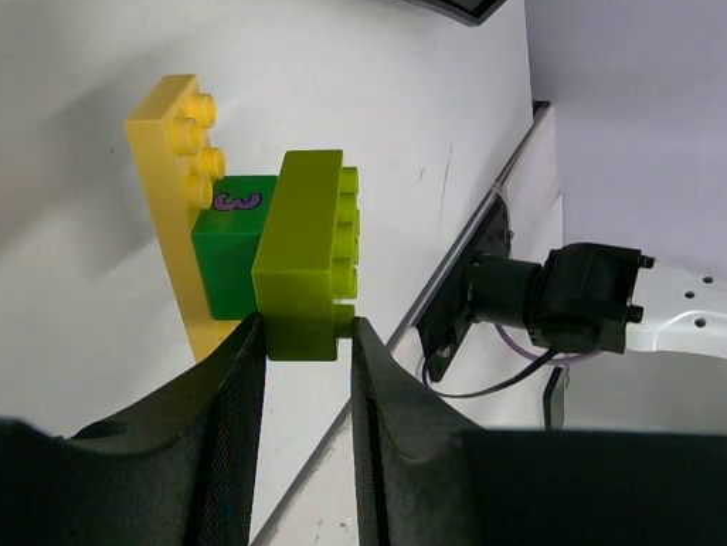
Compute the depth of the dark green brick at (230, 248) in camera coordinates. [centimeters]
about 14.0 cm
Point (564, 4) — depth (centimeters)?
about 59.2 cm
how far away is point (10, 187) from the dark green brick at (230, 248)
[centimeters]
about 10.0 cm
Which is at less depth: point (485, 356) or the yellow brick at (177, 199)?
the yellow brick at (177, 199)
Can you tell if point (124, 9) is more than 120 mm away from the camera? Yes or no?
yes
